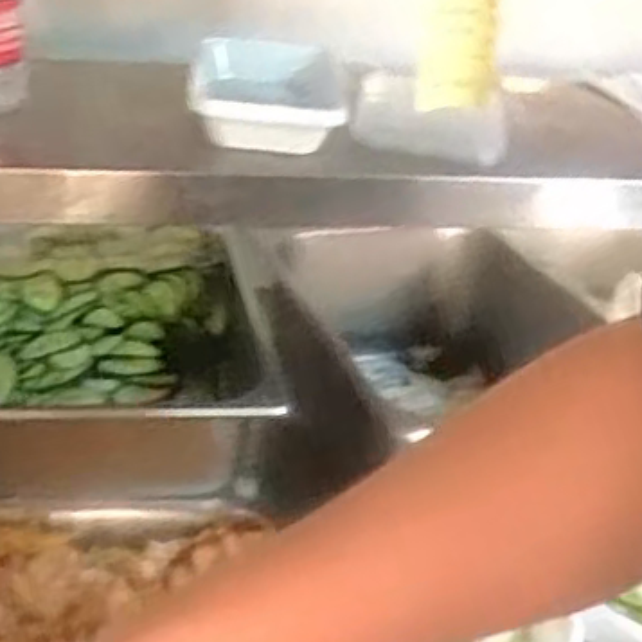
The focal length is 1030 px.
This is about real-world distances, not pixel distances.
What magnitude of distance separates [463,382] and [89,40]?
51.0cm

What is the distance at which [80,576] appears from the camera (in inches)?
28.24

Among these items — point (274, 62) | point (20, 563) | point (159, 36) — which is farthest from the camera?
point (159, 36)

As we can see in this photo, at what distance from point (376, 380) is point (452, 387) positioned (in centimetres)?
8.2

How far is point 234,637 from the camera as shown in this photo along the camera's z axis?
407 millimetres

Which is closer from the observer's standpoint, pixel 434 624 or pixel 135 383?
pixel 434 624

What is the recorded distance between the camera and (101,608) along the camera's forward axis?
69.5 cm

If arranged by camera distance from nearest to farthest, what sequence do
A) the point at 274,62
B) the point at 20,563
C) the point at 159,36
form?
1. the point at 20,563
2. the point at 274,62
3. the point at 159,36

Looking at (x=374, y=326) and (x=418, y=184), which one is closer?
(x=418, y=184)

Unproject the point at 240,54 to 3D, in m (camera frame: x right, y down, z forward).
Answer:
(-0.066, -0.218, 0.830)

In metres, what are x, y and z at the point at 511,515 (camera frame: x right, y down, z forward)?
(0.073, 0.074, 0.405)

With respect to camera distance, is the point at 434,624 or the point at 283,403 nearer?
the point at 434,624

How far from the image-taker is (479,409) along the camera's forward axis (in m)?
0.421

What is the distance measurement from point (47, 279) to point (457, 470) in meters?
0.591

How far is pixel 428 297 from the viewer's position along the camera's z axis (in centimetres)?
103.9

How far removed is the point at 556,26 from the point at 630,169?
0.386m

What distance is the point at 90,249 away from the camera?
92.7 cm

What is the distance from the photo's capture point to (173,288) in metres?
0.944

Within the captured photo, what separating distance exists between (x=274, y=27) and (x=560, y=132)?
36.4 centimetres

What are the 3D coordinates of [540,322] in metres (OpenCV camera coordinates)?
(0.229, 0.001, 1.093)

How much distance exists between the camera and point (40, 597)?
2.291ft

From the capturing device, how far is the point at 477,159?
30.36 inches

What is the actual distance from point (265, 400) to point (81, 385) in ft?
0.683
